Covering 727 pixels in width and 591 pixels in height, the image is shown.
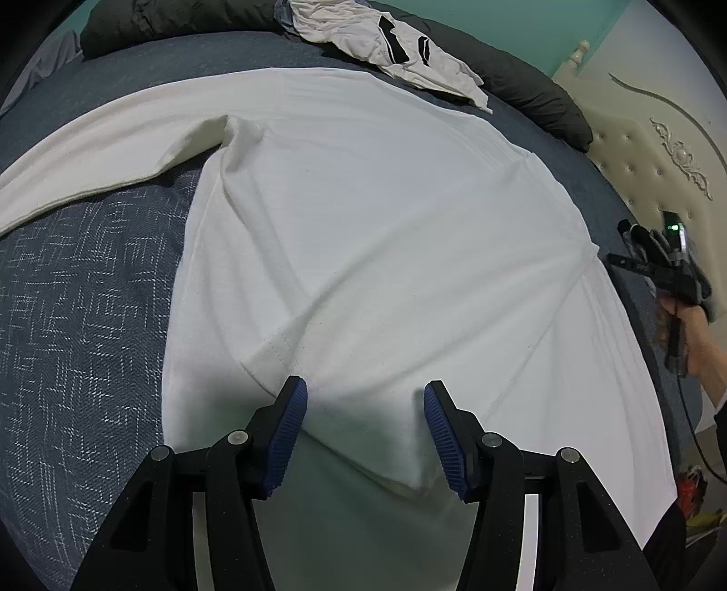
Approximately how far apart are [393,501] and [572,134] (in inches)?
46.66

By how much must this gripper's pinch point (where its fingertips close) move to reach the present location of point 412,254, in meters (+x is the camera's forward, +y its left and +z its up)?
(0.021, -0.027, 0.066)

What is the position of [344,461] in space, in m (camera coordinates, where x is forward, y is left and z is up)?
(0.099, 0.008, -0.060)

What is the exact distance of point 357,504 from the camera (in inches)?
3.53

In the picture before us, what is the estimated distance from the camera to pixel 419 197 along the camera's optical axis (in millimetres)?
179

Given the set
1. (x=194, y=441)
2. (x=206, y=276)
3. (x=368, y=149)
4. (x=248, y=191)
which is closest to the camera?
(x=194, y=441)

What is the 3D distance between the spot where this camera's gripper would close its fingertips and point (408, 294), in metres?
0.049

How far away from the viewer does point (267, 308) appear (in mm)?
109

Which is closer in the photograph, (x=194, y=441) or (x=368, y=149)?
(x=194, y=441)

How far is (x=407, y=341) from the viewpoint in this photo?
0.127 meters

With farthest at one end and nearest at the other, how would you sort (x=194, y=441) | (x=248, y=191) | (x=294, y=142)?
(x=294, y=142), (x=248, y=191), (x=194, y=441)

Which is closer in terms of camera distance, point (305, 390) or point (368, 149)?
point (305, 390)

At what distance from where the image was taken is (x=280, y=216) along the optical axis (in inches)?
5.07

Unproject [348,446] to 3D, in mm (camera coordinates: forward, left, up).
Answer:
(100, 6, -53)

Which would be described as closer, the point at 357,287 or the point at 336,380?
the point at 336,380

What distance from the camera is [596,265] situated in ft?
0.943

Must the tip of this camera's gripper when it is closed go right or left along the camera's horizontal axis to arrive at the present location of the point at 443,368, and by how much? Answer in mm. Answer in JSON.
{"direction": "right", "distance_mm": 38}

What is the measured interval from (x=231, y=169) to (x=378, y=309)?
0.358 ft

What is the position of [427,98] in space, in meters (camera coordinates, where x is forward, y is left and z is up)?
(0.363, -0.106, 0.355)

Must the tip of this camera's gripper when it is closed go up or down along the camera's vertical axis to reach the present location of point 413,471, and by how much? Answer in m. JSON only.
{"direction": "down", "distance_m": 0.032}

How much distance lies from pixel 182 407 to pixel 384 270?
110mm

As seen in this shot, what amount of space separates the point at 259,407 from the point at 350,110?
0.843ft

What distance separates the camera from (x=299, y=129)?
0.554ft

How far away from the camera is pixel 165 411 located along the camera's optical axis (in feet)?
0.255

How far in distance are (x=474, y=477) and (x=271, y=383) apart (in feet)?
0.253

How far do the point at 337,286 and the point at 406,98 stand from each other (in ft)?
1.075

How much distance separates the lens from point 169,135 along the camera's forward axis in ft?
0.403
